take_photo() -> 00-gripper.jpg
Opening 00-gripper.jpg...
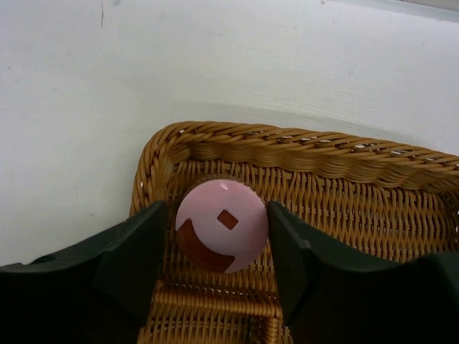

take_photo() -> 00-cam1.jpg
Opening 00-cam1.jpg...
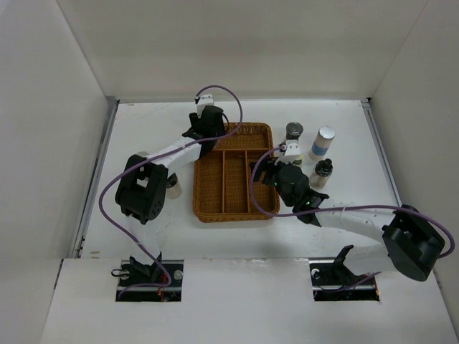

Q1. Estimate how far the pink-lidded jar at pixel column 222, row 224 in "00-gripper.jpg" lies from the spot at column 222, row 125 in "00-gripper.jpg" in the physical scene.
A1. 8.9cm

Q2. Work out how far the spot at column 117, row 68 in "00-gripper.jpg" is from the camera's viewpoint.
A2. 27.0cm

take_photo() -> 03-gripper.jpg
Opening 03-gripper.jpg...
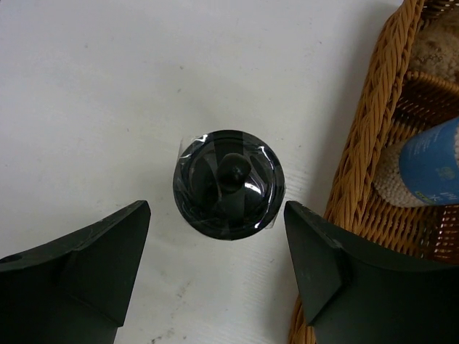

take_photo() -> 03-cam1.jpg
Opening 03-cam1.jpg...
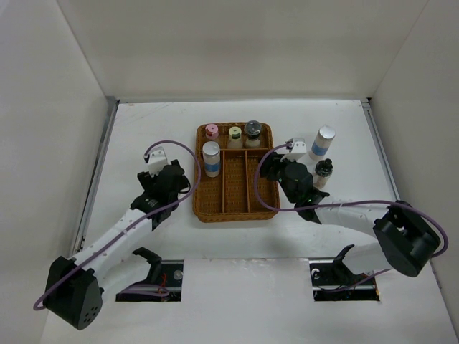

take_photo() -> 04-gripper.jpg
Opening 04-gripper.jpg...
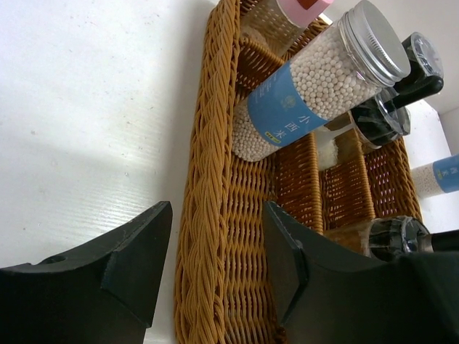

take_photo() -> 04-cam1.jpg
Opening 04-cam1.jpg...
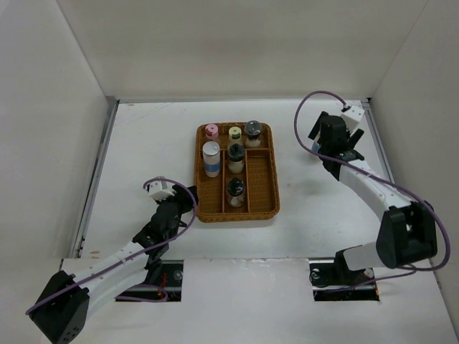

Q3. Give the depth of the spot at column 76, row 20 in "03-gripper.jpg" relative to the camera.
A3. 28.7cm

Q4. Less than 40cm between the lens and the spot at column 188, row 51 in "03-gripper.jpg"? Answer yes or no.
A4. Yes

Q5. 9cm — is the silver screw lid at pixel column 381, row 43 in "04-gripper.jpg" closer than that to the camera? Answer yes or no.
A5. No

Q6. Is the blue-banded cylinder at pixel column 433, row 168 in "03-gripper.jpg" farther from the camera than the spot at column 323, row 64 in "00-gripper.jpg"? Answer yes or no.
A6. No

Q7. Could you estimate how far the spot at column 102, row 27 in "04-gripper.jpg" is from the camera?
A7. 25.0cm

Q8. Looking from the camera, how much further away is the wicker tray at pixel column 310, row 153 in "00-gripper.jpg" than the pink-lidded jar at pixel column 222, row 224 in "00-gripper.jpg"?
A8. 8.0cm

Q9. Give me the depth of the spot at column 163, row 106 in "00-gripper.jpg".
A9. 26.7cm

